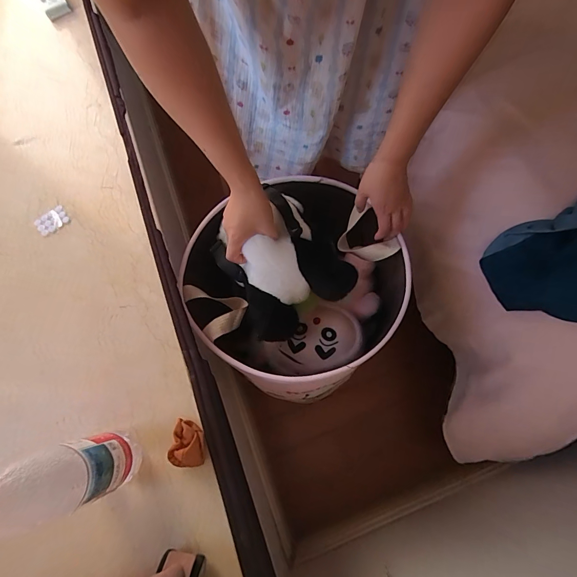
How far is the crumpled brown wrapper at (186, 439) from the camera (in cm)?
41.3
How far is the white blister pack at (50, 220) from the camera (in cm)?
52.4
